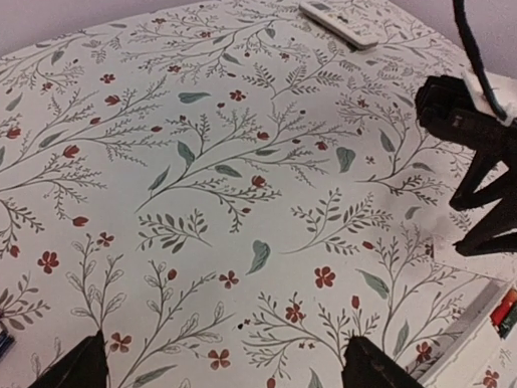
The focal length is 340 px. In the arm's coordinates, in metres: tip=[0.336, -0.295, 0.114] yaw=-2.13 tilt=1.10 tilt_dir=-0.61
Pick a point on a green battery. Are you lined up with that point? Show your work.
Green battery: pixel (507, 328)
Spot straight below the gripper: (207, 383)
Error right in the picture ≈ 0.227 m
Error up in the picture ≈ 0.009 m
Picture right, in the arm's axes = (cos(yaw), sin(yaw)) = (cos(-2.13), sin(-2.13)) = (-0.531, -0.848)
Picture up, in the arm's axes = (-sin(yaw), cos(yaw)) = (0.848, -0.531)
Move = error right × picture right + error up × picture up = 0.227 × (-0.531, -0.848) + 0.009 × (0.848, -0.531) = (-0.113, -0.197) m
New position = tip + move = (0.336, -0.295) + (-0.113, -0.197) = (0.223, -0.492) m
Distance to move = √((-0.113)² + (-0.197)²) = 0.227 m
Lined up (within 0.02 m)? 0.227 ≥ 0.02, so no
